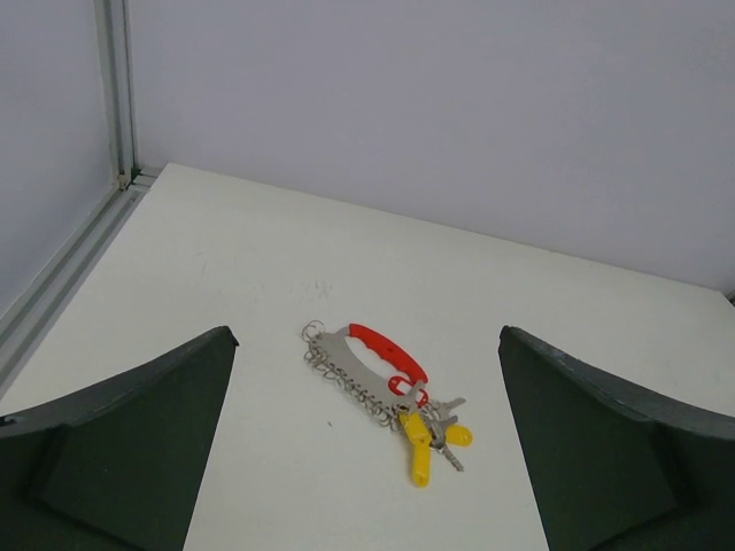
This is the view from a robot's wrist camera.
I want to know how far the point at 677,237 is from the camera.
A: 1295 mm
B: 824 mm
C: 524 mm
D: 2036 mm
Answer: B: 824 mm
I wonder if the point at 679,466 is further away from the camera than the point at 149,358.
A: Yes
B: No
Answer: B: No
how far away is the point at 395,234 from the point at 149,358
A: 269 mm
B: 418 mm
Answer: B: 418 mm
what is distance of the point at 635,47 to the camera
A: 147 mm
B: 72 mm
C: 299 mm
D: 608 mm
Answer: D: 608 mm
